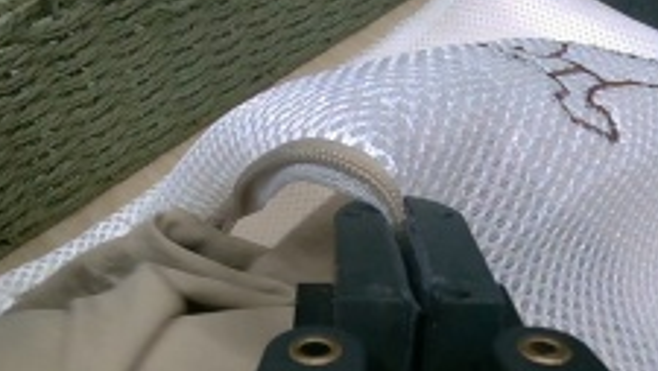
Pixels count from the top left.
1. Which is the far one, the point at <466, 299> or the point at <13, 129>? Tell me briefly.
The point at <13, 129> is deeper.
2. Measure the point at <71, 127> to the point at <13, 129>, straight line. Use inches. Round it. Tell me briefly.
The distance is about 1 inch.
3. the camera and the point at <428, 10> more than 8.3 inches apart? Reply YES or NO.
YES.
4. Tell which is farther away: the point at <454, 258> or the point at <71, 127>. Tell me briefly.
The point at <71, 127> is deeper.
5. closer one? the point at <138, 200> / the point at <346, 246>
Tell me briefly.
The point at <346, 246> is closer.
